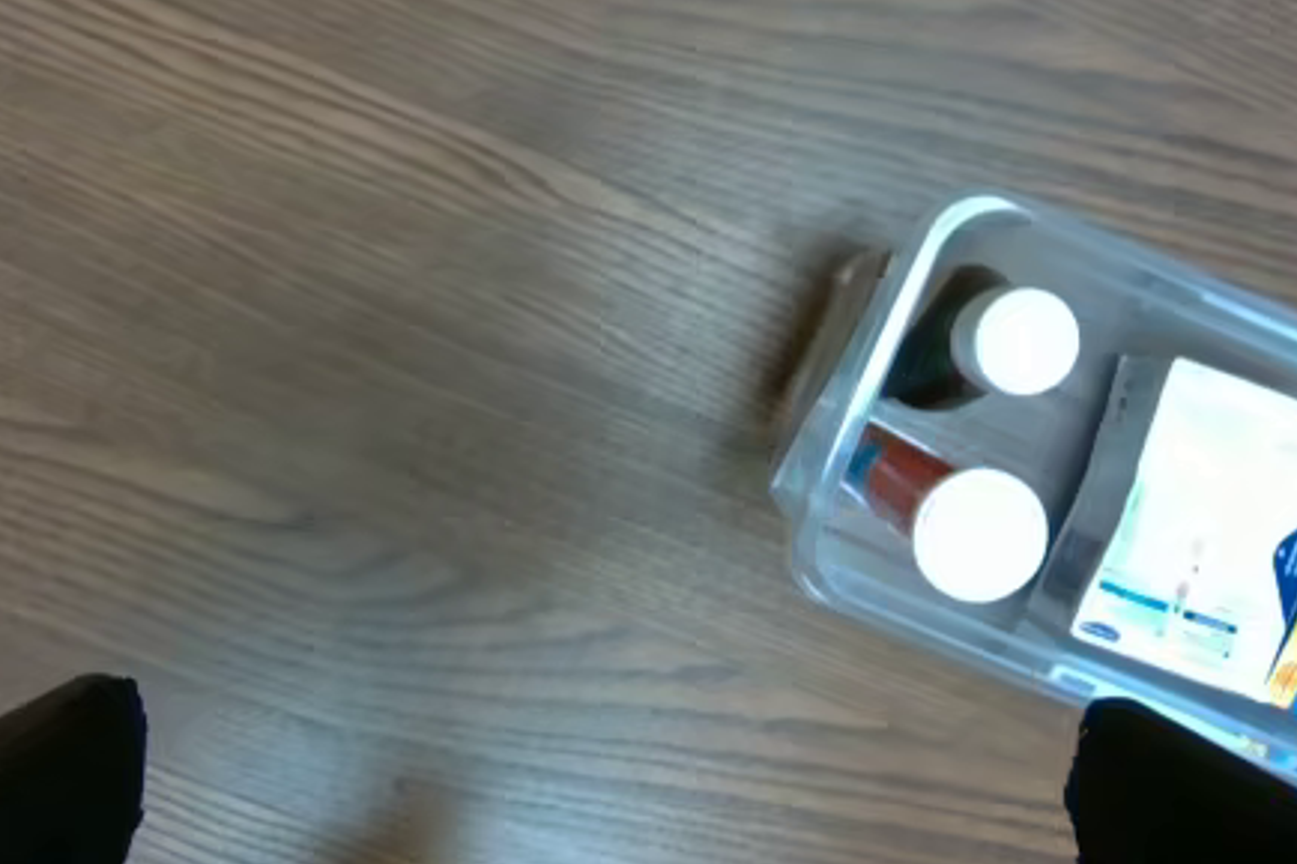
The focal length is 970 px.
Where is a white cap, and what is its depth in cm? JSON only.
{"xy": [981, 515], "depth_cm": 24.6}
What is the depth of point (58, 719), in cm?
8.2
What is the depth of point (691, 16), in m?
0.368
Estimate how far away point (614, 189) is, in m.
0.372
